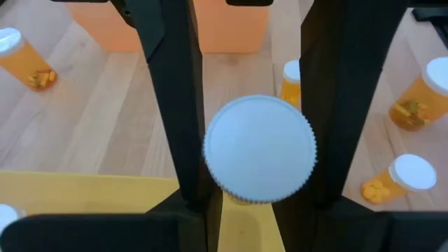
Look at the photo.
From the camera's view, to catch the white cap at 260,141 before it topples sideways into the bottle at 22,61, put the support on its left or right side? left
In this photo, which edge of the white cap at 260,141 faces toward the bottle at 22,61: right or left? left
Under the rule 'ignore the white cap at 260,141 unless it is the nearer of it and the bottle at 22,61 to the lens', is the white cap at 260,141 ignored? no
